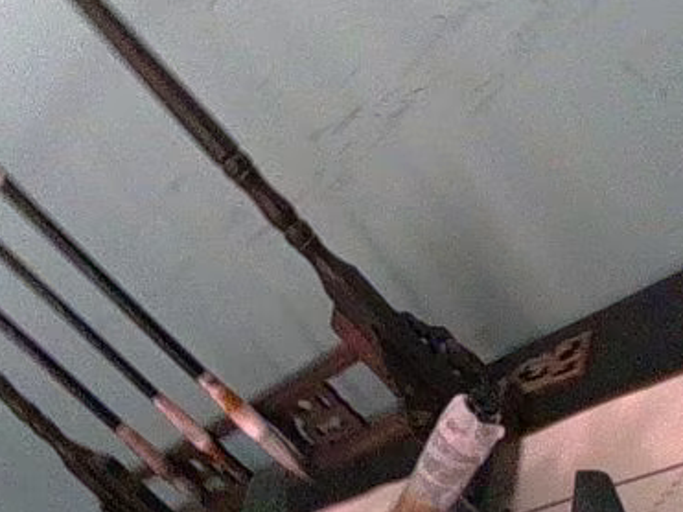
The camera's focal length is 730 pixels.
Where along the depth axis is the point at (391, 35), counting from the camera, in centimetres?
approx. 38.4 cm
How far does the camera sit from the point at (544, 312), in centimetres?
approx. 44.3 cm
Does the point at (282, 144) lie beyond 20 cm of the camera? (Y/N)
Y
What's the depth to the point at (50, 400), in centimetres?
approx. 68.4 cm
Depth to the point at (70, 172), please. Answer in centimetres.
approx. 51.8 cm
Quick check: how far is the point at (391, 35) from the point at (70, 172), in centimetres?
approx. 25.9 cm
